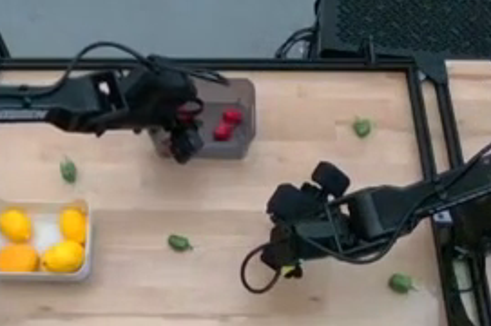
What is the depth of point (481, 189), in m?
0.676
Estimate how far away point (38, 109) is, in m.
0.758
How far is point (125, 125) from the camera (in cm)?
86.5
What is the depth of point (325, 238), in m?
0.767
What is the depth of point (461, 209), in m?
0.895
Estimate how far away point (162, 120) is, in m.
0.918
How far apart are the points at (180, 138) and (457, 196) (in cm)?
41.2
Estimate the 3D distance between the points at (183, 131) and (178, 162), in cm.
5.1
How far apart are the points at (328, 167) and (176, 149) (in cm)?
24.0
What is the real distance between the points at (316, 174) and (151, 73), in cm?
30.7
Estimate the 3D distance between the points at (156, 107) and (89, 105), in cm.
13.2
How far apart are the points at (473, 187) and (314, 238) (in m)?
0.201
